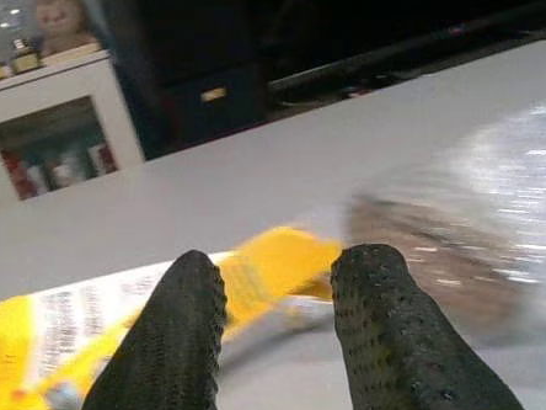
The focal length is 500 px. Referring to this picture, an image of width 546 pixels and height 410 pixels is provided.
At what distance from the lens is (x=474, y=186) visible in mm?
250

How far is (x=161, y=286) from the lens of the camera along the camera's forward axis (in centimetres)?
8.5

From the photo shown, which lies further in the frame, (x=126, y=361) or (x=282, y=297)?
(x=282, y=297)

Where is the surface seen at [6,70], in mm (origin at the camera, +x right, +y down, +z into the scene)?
(-681, -344, 1258)

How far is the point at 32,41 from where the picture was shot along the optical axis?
4.249 ft

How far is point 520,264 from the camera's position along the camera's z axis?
0.734 ft

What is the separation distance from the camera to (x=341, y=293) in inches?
3.86

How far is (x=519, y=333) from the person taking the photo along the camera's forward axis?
23.3cm

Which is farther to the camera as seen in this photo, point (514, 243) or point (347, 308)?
point (514, 243)

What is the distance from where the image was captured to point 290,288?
0.254m

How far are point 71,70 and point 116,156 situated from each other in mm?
206

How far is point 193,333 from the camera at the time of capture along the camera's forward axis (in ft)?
0.237

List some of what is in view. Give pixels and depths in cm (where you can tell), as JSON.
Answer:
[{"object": "clear bag", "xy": [504, 224]}, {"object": "yellow package", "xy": [75, 335], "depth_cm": 26.8}]

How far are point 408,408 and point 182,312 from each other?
3.5 cm

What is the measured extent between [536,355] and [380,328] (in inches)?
7.36

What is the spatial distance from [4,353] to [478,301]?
245 mm

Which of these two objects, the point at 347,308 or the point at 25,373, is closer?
the point at 347,308

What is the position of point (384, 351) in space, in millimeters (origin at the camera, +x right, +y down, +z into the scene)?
(16, 21, 71)
